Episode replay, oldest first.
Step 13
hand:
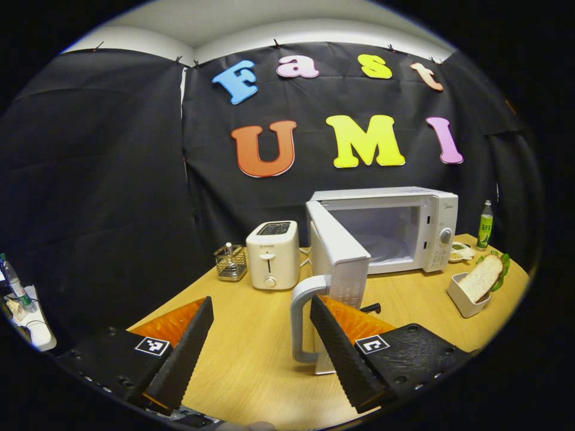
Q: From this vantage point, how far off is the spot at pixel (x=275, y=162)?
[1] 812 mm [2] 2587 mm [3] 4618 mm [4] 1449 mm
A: [1] 812 mm
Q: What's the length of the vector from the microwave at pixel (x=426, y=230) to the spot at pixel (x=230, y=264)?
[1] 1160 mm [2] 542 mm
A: [2] 542 mm
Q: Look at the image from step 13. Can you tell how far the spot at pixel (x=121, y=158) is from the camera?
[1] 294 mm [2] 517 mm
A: [2] 517 mm
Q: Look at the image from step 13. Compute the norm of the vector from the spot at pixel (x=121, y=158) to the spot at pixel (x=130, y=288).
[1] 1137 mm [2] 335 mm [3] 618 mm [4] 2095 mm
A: [3] 618 mm
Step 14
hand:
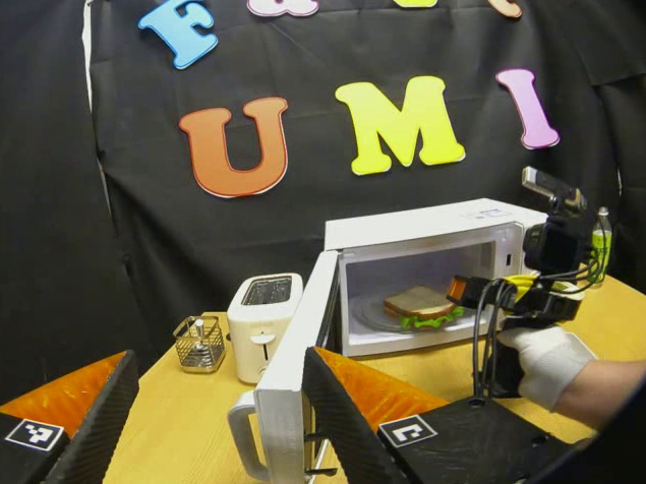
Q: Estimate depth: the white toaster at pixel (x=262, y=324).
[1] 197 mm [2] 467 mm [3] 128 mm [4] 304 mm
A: [2] 467 mm
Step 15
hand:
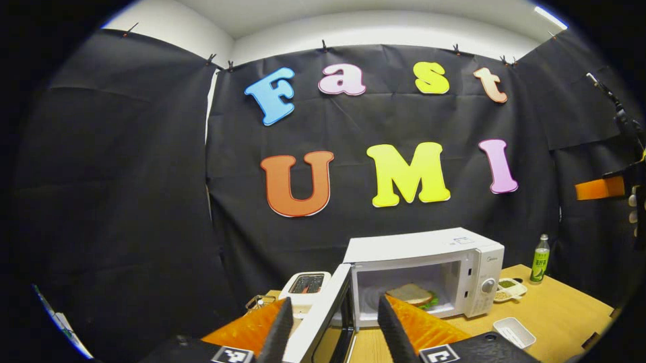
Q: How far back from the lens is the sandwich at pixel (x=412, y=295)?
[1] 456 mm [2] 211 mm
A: [1] 456 mm
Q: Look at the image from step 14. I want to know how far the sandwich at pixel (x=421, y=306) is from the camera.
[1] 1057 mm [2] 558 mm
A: [2] 558 mm
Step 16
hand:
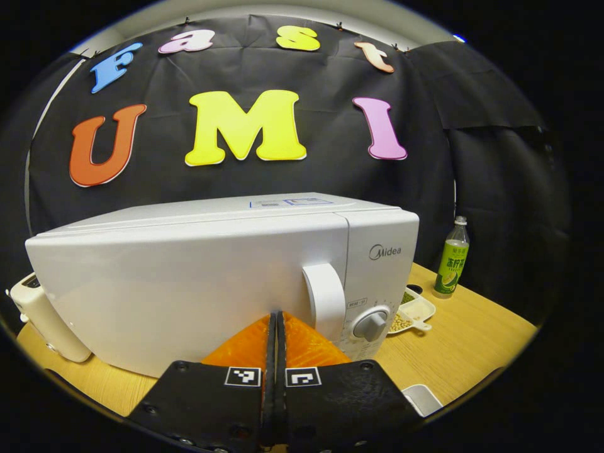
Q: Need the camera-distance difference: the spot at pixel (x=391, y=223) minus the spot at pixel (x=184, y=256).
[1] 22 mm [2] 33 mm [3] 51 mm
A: [2] 33 mm
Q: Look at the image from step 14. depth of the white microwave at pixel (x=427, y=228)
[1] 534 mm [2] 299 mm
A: [1] 534 mm
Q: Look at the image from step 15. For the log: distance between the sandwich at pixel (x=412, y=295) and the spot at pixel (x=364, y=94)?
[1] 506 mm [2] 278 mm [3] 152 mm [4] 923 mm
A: [4] 923 mm
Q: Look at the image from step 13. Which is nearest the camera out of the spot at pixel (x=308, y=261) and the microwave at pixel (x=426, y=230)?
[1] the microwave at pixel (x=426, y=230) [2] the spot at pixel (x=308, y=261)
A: [1] the microwave at pixel (x=426, y=230)
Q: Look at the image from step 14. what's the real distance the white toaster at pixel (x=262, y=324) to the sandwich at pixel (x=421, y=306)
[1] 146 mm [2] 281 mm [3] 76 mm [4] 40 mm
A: [2] 281 mm
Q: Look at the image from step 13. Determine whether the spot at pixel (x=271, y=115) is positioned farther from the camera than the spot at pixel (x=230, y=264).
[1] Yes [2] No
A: [1] Yes
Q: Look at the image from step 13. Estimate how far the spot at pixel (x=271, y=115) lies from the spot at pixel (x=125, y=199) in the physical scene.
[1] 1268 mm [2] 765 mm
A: [2] 765 mm
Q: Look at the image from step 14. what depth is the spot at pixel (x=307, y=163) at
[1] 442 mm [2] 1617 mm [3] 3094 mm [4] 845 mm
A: [4] 845 mm
